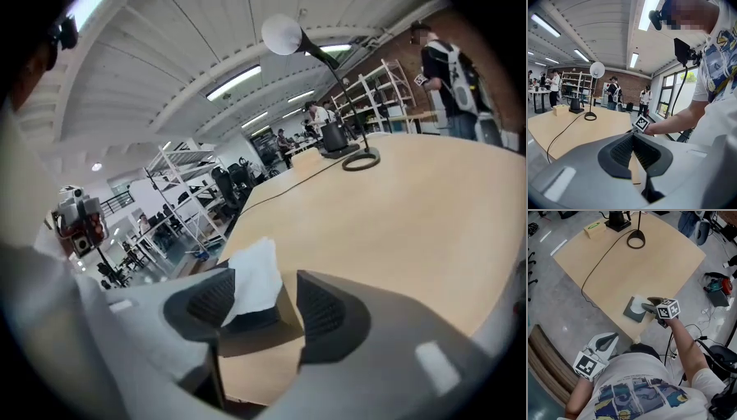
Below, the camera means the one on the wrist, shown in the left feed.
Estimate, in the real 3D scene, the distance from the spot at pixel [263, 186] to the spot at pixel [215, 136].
496.2 cm
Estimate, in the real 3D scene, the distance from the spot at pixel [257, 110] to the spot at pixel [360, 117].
364.7 cm
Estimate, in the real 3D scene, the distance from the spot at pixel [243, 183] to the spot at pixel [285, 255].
253.6 cm
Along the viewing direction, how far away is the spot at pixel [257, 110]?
406.5 cm
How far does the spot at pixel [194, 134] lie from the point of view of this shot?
336.0 cm
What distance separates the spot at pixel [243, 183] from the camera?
263.4 cm
